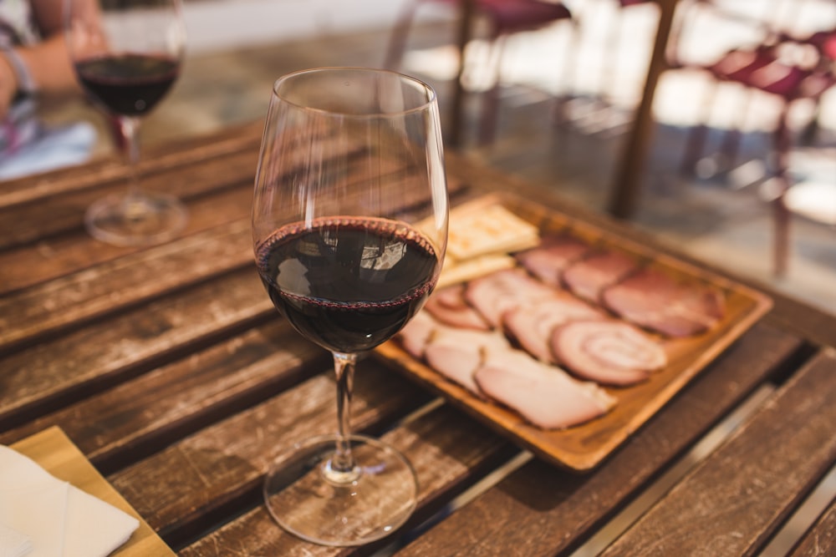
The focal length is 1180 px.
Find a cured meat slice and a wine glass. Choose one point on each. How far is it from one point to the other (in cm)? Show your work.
Cured meat slice: pixel (540, 390), depth: about 63.1 cm
Wine glass: pixel (349, 271), depth: about 53.5 cm
Gap across the image: about 11.5 cm
Depth gap = 63.1 - 53.5 = 9.6 cm
Total distance = sqrt(gap across the image^2 + depth gap^2) = sqrt(11.5^2 + 9.6^2) = 15.0 cm
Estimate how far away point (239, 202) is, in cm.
85.6
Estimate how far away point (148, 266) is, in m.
0.76
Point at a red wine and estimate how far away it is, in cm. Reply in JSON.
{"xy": [348, 279], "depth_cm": 53.5}
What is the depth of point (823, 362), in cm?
71.6
